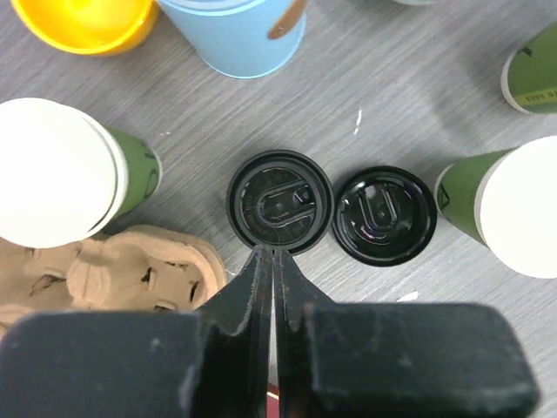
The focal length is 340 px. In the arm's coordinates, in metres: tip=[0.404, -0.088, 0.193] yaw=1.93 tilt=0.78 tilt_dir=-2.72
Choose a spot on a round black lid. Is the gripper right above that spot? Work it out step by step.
Round black lid: pixel (281, 198)
Where the gripper would land: (283, 216)
Gap right in the image ~ -0.001 m
Gap up in the image ~ 0.014 m
Image right, in the arm's axes = (cos(yaw), sin(yaw)) = (cos(1.93), sin(1.93)) = (-0.352, 0.936)
Image up, in the arm's axes = (-sin(yaw), cos(yaw)) = (-0.936, -0.352)
Move = gap right * image right + gap up * image up = -0.001 * (-0.352, 0.936) + 0.014 * (-0.936, -0.352) = (-0.013, -0.006) m
Goal = tip + move = (0.404, -0.088) + (-0.013, -0.006) = (0.391, -0.094) m
Length of the move = sqrt((-0.013)**2 + (-0.006)**2) = 0.014 m
Lined up (within 0.02 m)? 0.014 < 0.02, so yes
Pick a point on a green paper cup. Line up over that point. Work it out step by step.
Green paper cup: pixel (528, 78)
Where the gripper would land: (283, 216)
Gap right in the image ~ 0.189 m
Gap up in the image ~ 0.108 m
Image right, in the arm's axes = (cos(yaw), sin(yaw)) = (cos(1.93), sin(1.93)) = (-0.352, 0.936)
Image up, in the arm's axes = (-sin(yaw), cos(yaw)) = (-0.936, -0.352)
Move = gap right * image right + gap up * image up = 0.189 * (-0.352, 0.936) + 0.108 * (-0.936, -0.352) = (-0.168, 0.139) m
Goal = tip + move = (0.404, -0.088) + (-0.168, 0.139) = (0.236, 0.051) m
Length of the move = sqrt((-0.168)**2 + 0.139**2) = 0.218 m
Lined up already (within 0.02 m)? 0.218 >= 0.02, so no
